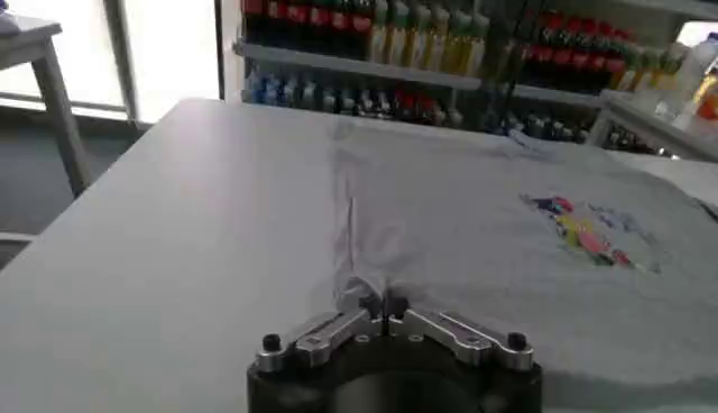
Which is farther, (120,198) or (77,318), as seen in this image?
(120,198)

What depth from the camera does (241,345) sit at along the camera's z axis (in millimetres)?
258

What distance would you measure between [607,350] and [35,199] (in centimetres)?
196.4

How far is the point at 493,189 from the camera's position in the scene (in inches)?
20.17

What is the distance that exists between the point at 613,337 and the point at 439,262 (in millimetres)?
156

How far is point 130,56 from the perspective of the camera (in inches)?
69.97

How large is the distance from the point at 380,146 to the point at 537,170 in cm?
25.7

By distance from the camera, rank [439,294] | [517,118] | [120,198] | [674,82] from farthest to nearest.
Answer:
[517,118], [674,82], [120,198], [439,294]

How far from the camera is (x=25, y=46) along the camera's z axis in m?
0.796

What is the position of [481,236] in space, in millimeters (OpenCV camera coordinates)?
(135, 27, 410)

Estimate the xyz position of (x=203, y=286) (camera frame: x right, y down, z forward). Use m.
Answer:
(-0.125, 0.060, 0.295)

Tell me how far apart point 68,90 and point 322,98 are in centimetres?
146.2

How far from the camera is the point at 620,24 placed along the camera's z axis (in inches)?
64.07

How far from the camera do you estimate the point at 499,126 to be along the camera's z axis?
1402 mm

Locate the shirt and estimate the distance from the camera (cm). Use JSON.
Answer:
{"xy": [494, 226], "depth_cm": 43.1}

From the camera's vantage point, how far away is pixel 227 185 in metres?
0.418

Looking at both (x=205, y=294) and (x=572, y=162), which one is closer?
(x=205, y=294)

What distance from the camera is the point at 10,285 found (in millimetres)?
268
